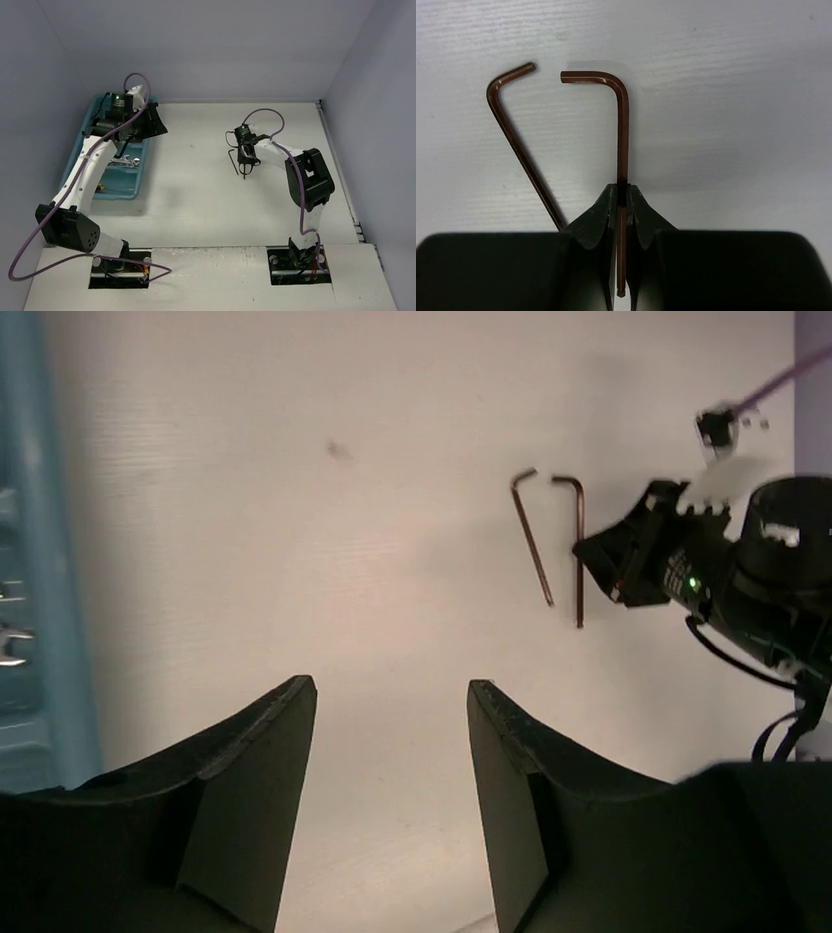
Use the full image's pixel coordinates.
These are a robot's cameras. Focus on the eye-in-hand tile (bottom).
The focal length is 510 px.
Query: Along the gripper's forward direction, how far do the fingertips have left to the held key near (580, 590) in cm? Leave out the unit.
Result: 26.4
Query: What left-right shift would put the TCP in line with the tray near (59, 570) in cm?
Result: left 16.0
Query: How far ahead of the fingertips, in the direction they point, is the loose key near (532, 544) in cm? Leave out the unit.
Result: 27.6
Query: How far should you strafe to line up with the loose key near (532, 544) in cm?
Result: right 11.5
